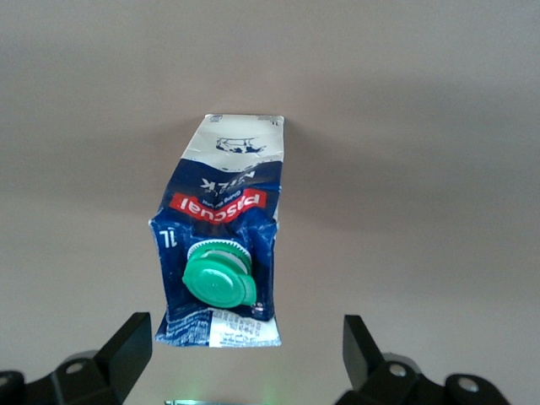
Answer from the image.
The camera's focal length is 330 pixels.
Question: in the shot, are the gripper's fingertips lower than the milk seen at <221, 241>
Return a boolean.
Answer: true

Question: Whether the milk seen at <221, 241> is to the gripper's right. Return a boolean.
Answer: false

